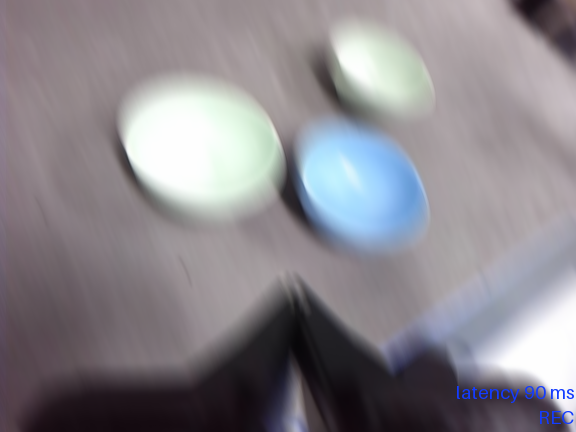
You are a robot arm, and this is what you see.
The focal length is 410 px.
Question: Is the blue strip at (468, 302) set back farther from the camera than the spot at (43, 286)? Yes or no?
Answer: Yes.

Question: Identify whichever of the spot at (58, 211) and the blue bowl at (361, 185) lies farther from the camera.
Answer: blue bowl at (361, 185)

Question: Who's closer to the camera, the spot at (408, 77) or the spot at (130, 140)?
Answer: spot at (130, 140)

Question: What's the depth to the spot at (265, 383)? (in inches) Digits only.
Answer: 3.1

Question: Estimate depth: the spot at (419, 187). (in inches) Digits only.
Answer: 16.9

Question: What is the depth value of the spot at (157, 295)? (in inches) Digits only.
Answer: 13.1

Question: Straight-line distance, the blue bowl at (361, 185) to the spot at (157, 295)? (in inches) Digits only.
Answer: 9.8

